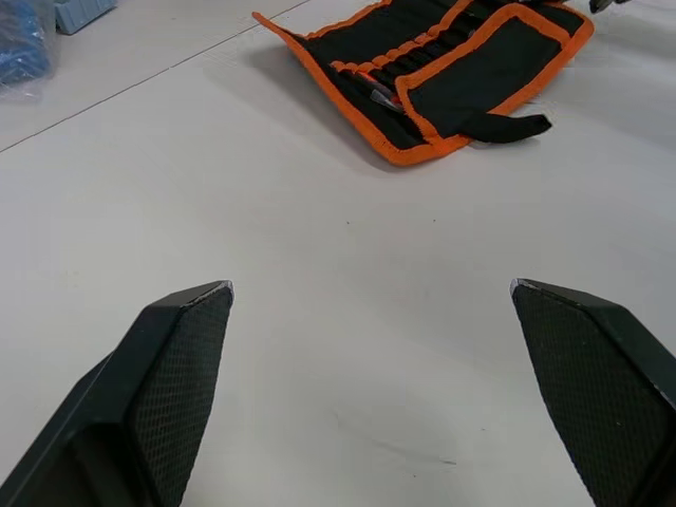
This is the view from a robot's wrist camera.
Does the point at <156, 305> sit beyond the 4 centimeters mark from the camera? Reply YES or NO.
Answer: YES.
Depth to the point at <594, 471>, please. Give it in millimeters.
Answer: 70 millimeters.
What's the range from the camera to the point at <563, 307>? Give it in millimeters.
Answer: 80 millimeters.
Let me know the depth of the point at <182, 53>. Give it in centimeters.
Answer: 32.4 centimeters.
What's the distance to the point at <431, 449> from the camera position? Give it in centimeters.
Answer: 13.8 centimeters.
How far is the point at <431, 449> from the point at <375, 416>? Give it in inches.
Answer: 0.9 inches.
